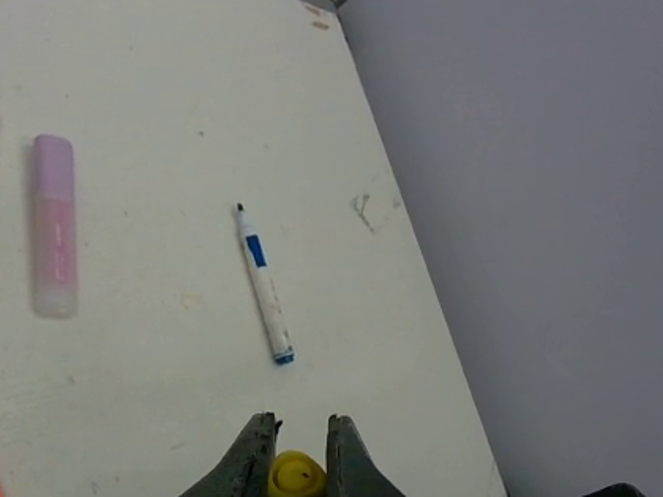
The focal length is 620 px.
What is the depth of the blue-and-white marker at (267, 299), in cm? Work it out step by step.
Real size: about 14.1 cm
Edges: (240, 203), (286, 364)
Size in pixels = sqrt((286 - 240)^2 + (364 - 203)^2) = 167 px
Distance from the camera = focal length * real size / size in pixels = 620 * 14.1 / 167 = 52.3 cm
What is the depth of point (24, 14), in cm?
42.2
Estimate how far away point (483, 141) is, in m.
0.726
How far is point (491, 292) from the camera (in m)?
0.745
